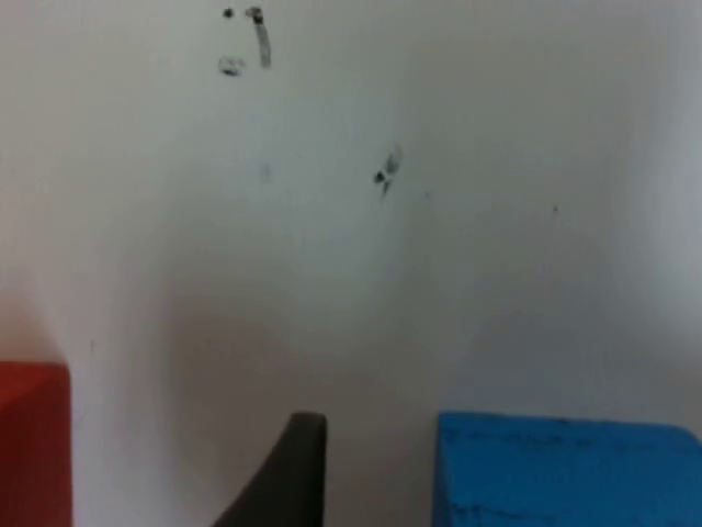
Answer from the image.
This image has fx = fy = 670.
Which one is more in the foreground, the spot at <555, 469> or the spot at <642, 337>? Reply in plain English.

The spot at <555, 469> is nearer the lens.

How far from the camera would you say the spot at <397, 166> is? Reply in plain English.

134 mm, roughly.

what is distance of the spot at <283, 290> to the camera
Reply in plain English.

140 mm from the camera.

Tell me if the spot at <669, 435> is beyond 61 mm from the camera. Write 1 for yes and 0 for no.

1

Between the spot at <398, 366> and the spot at <555, 469>, how far is it? Reply in plain English.

The distance is about 39 mm.

distance from camera to the spot at <309, 248>? Reply in plain English.

It's about 138 mm away.

